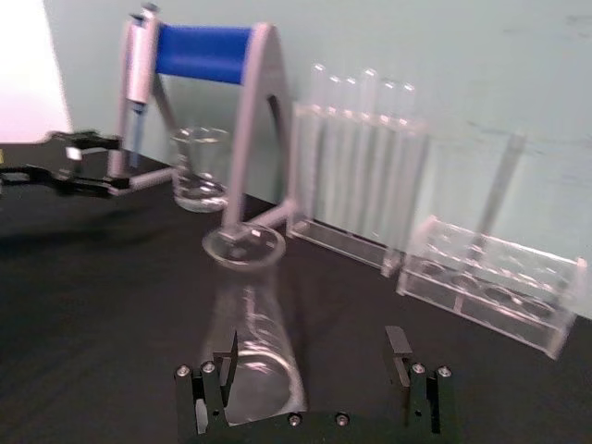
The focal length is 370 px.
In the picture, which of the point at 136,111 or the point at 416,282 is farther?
the point at 136,111

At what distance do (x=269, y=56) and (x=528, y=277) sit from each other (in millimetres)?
392

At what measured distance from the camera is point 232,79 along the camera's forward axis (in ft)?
1.498

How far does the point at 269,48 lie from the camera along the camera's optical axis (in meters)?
0.429

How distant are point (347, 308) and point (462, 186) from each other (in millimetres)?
199

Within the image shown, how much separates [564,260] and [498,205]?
86 mm

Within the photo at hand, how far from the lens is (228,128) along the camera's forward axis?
0.653 meters

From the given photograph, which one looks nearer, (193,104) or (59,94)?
(193,104)

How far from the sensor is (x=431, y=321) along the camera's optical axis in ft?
1.245

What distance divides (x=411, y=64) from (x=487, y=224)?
206 millimetres

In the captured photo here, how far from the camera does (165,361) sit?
0.315m

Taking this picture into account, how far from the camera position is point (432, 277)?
0.428 m

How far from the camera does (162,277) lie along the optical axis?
0.423m

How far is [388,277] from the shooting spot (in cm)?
44.5

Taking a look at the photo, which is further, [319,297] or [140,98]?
[140,98]

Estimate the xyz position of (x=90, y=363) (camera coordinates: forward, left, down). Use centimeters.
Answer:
(30.7, 17.3, 12.1)

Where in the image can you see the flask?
(251, 315)

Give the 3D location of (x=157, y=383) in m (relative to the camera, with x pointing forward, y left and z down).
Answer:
(0.295, 0.111, 0.131)
